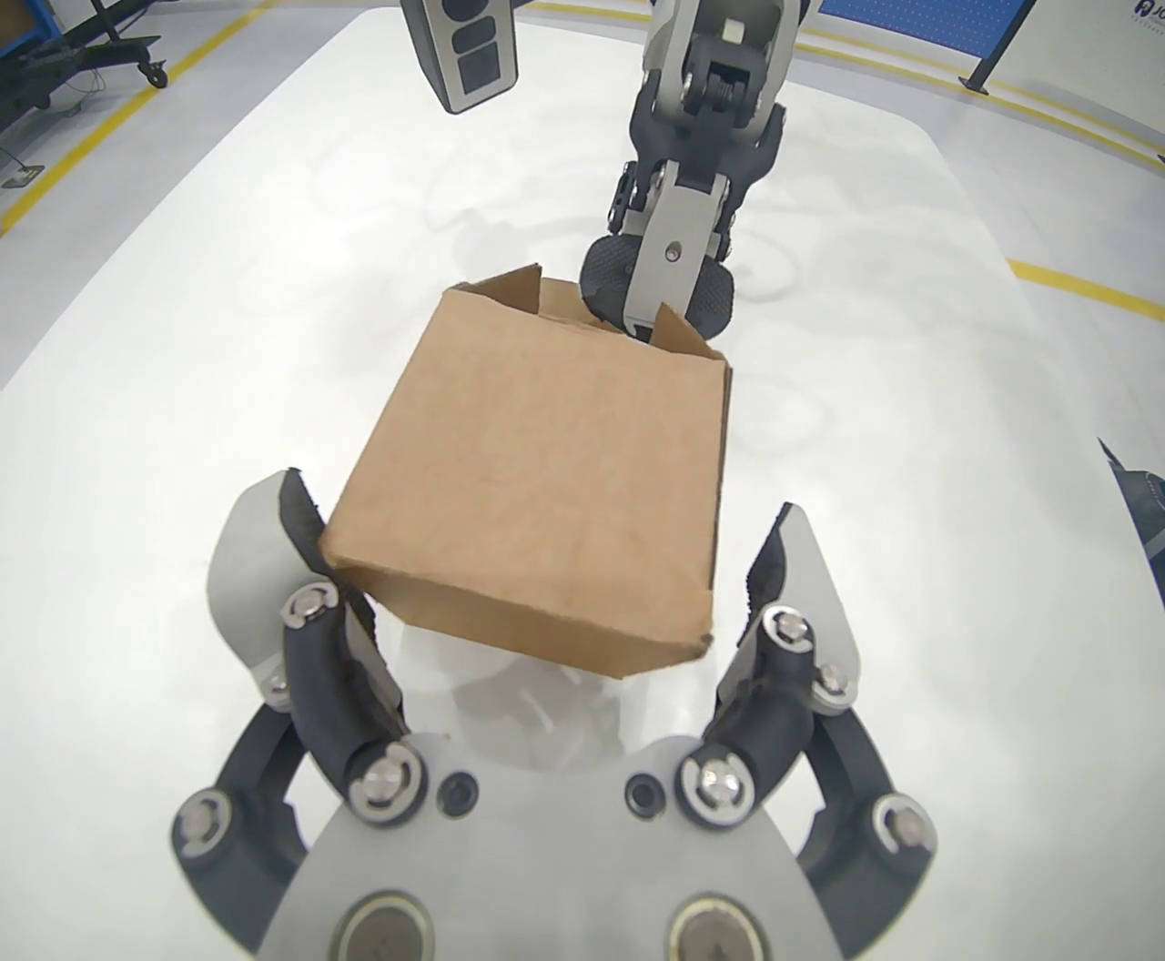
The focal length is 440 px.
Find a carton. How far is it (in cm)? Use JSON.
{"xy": [531, 495], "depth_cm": 9.2}
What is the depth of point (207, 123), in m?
1.395
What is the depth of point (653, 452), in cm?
10.2
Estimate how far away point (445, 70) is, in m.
0.154
